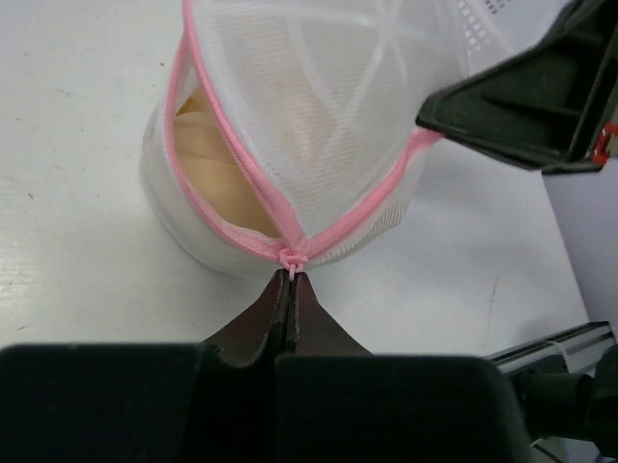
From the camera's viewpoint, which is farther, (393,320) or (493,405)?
(393,320)

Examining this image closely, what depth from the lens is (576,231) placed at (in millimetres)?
620

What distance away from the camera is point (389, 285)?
1.191 ft

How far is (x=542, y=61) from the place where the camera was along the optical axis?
0.195 meters

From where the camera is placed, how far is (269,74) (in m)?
0.132

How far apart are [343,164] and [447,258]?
12.31 inches

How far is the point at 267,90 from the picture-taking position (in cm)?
13.1

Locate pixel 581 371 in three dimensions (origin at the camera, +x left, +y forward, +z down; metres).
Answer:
(-0.373, 0.507, 0.187)

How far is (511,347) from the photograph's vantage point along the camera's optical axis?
0.440 meters

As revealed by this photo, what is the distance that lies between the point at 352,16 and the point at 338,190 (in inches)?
2.65

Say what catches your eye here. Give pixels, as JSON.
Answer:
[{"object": "beige bra", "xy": [208, 145]}]

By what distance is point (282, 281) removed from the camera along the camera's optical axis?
13.0 cm

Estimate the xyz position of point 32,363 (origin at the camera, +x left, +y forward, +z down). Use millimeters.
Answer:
(24, 33, 11)

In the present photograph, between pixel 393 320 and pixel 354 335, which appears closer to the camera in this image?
pixel 354 335

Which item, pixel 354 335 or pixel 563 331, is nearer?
pixel 354 335

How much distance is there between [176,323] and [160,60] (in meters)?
0.205

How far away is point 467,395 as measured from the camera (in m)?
0.031

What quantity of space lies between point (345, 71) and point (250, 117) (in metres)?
0.044
